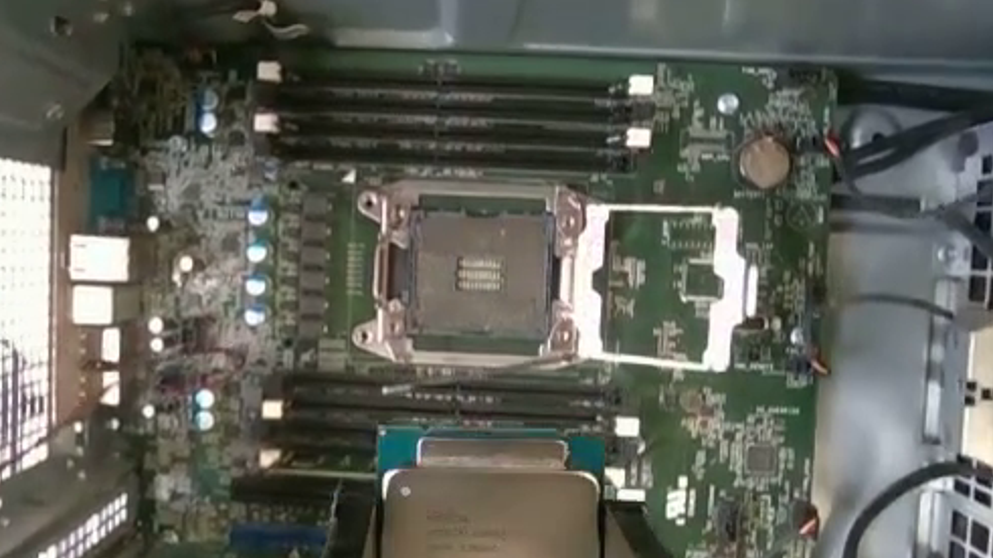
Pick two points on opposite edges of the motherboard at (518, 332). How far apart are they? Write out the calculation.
Real span ≈ 27.6 cm
Opposite edges: (143, 321), (818, 341)
Span in the image = √((818 − 143)² + (341 − 321)²) = 675 px
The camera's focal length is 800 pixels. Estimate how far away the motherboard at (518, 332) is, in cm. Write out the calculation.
Depth = focal length × real span / span in the image = 800 × 27.6 / 675 = 32.7 cm
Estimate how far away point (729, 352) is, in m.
0.30
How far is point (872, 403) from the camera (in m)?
0.35
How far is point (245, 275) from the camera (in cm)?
33.7
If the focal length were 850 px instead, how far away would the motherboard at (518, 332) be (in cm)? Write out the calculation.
Depth = focal length × real span / span in the image = 850 × 27.6 / 675 = 34.8 cm
